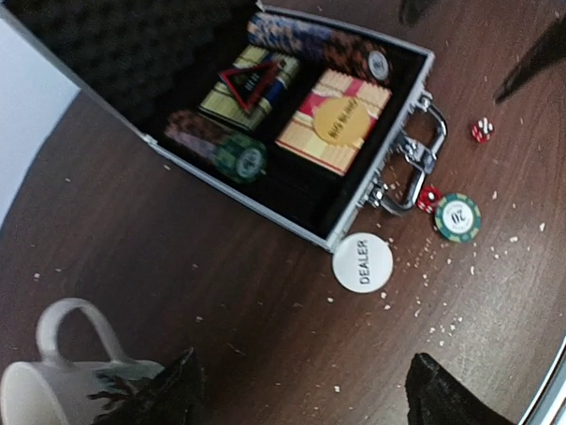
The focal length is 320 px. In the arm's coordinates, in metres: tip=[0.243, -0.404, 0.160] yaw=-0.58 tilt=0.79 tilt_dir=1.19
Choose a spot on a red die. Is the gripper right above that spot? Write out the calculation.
Red die: pixel (430, 195)
Where the gripper would land: (342, 341)
Gap right in the picture ≈ 0.078 m
Gap up in the picture ≈ 0.112 m
Picture right, in the arm's axes = (cos(yaw), sin(yaw)) = (cos(-0.58), sin(-0.58)) = (0.836, -0.548)
Picture up, in the arm's axes = (-sin(yaw), cos(yaw)) = (0.548, 0.836)
Move = gap right × picture right + gap up × picture up = 0.078 × (0.836, -0.548) + 0.112 × (0.548, 0.836) = (0.127, 0.051) m
Goal = tip + move = (0.243, -0.404) + (0.127, 0.051) = (0.370, -0.353) m
Distance to move = √(0.127² + 0.051²) = 0.137 m
Lined up (within 0.02 m)? 0.137 ≥ 0.02, so no
